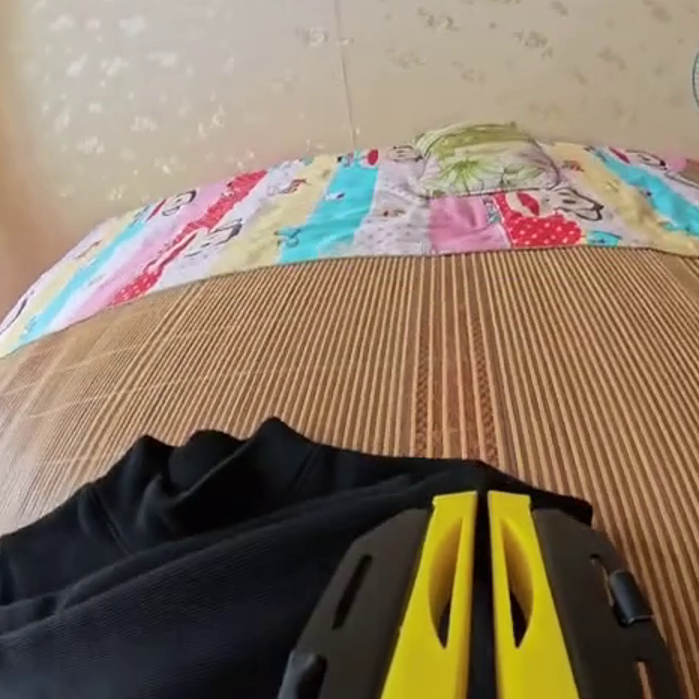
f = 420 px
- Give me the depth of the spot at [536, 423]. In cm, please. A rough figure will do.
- Roughly 29 centimetres.
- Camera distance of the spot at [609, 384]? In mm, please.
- Maybe 313 millimetres.
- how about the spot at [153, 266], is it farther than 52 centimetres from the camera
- yep
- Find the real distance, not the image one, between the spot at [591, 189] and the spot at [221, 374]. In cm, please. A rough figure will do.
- Looks like 79 centimetres.
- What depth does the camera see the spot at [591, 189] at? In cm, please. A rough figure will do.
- Estimated at 78 centimetres.
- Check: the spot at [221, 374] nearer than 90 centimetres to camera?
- yep
